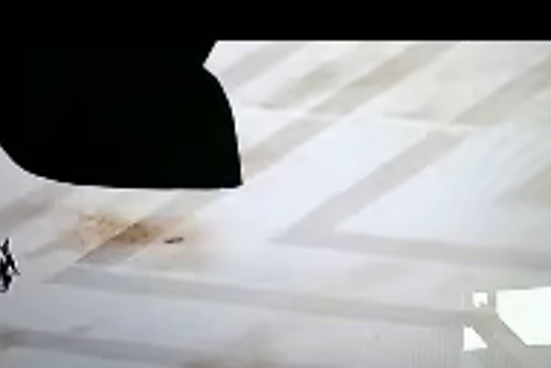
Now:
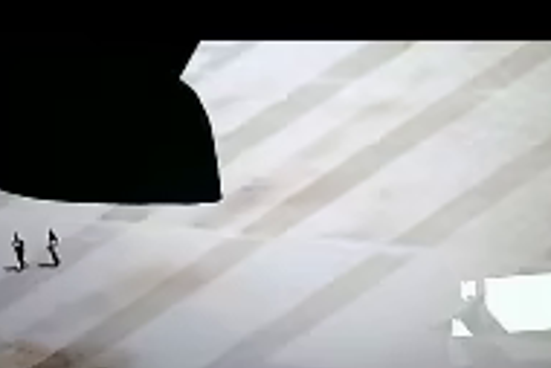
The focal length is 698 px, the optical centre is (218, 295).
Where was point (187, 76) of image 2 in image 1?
[211, 65]
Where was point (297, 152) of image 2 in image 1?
[316, 138]
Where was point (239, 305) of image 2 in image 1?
[259, 288]
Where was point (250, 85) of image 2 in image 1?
[272, 73]
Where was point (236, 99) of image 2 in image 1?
[258, 87]
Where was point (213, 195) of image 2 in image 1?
[235, 180]
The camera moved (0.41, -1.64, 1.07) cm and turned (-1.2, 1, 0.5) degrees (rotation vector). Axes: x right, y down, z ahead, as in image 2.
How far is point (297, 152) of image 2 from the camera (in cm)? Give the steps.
Same point in image 1: (316, 138)
Lens distortion: small
With the camera's turn undone = (316, 138) rotated by (1.2, -1, -0.5) degrees = (303, 122)
Disparity in y = 122 - 152 = -30 px
Pixels from centre = 122 - 295 = -173 px
Depth = (focal length * move down - pixels from centre * move ahead) / disparity = (698 * (-1.64) - (-173) * 1.07) / (-30) = (-1144.72 - (-185.11)) / (-30) = -959.61 / (-30) = 32.0 cm
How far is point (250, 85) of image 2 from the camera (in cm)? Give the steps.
Same point in image 1: (272, 73)
Lens distortion: small
With the camera's turn undone = (272, 73) rotated by (1.2, -1, -0.5) degrees = (258, 57)
Disparity in y = 57 - 85 = -28 px
Pixels from centre = 57 - 295 = -238 px
Depth = (focal length * move down - pixels from centre * move ahead) / disparity = (698 * (-1.64) - (-238) * 1.07) / (-28) = (-1144.72 - (-254.66)) / (-28) = -890.06 / (-28) = 31.8 cm
